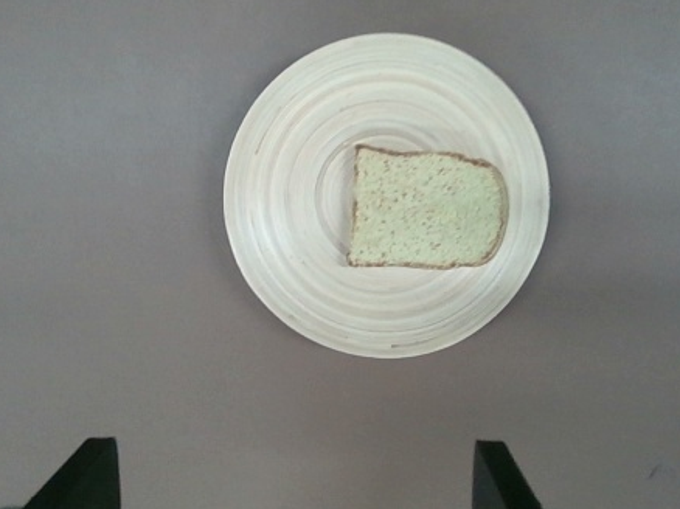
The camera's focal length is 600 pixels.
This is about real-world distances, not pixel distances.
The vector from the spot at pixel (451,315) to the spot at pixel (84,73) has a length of 43 cm.
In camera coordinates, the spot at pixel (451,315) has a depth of 58 cm.
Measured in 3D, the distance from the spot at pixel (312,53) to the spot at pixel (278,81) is 4 cm.
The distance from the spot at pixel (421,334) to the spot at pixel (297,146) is 22 cm.
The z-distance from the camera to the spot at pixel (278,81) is 55 cm.
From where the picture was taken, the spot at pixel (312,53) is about 55 cm away.
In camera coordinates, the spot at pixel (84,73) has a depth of 58 cm.
